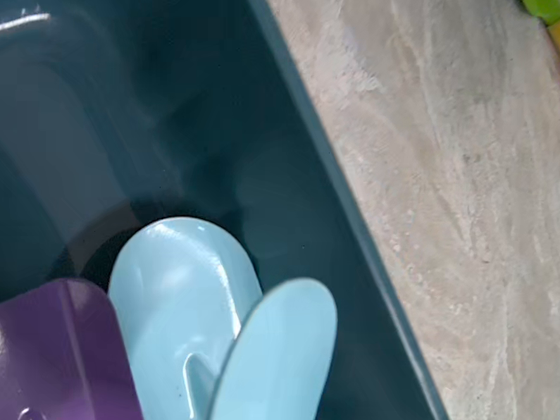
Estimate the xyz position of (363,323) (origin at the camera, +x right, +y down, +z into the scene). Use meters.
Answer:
(0.028, 0.038, 0.176)

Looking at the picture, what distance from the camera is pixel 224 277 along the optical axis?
0.179 m

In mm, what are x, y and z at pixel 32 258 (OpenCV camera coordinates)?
(-84, 16, 148)

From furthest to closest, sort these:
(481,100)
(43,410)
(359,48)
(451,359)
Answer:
(481,100) > (451,359) > (359,48) > (43,410)

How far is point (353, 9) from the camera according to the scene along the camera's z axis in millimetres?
264

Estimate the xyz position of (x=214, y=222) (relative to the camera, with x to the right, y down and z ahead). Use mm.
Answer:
(-28, 5, 189)

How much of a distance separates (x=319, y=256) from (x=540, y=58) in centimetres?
29.4

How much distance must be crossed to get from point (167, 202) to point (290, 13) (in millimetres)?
113

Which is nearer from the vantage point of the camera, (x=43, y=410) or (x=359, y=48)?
(x=43, y=410)

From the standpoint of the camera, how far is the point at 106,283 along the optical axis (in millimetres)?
164

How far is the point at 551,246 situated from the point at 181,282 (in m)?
0.302

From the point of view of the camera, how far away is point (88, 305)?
13.9 centimetres

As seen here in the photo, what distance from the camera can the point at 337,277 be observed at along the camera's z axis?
0.563 feet

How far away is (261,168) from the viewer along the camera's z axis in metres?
0.165

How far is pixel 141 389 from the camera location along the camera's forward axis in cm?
15.9

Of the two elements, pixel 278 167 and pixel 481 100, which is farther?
pixel 481 100

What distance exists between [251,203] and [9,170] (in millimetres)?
85

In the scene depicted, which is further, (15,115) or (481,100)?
(481,100)

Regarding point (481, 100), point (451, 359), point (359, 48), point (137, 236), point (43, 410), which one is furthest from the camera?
point (481, 100)

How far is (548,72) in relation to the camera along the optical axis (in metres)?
0.389

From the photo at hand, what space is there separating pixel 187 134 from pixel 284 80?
0.048 metres

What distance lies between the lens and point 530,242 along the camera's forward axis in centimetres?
35.8
